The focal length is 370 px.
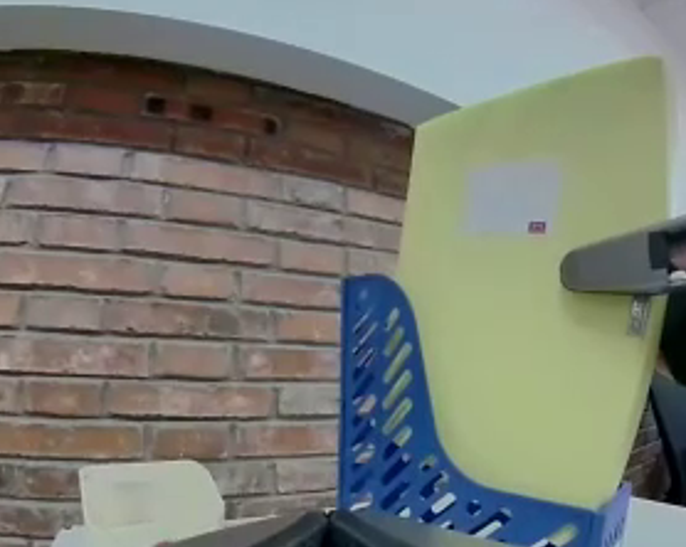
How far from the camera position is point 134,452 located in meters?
0.425

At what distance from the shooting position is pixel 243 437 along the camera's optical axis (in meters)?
0.492

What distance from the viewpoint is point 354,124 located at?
2.299ft

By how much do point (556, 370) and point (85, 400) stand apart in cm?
53.2

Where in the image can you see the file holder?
(400,417)

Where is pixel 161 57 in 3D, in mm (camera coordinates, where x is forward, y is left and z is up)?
(518, 275, 343)

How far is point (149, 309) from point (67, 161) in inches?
10.22

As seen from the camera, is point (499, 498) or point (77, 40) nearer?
point (499, 498)

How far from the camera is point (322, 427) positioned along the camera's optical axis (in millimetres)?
546

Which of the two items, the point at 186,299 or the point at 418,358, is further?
the point at 186,299

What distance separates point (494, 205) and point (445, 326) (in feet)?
0.335

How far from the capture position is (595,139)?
221mm

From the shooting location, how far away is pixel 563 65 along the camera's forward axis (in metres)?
0.891

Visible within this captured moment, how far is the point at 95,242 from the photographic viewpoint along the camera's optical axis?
469 mm

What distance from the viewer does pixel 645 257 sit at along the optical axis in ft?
0.530

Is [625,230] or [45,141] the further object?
[45,141]

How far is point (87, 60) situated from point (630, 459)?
1.681 m

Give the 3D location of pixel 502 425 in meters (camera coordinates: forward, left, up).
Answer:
(0.236, -0.113, -0.104)
